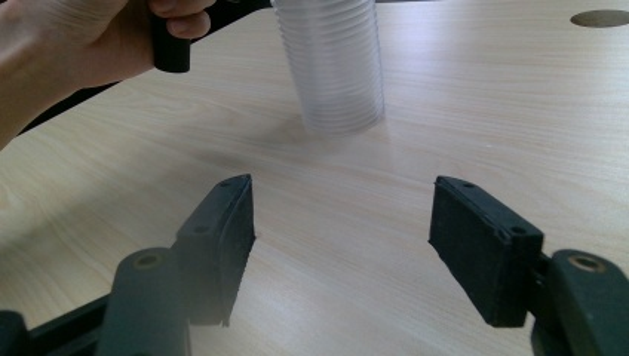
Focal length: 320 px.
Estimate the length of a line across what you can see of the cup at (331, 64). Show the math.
True size ≈ 6.4 cm
Edges: (292, 69), (379, 60)
Size in the image = √((379 - 292)² + (69 - 60)²) = 87 px
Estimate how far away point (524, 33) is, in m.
0.323
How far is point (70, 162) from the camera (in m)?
0.318
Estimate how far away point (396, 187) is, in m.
0.202
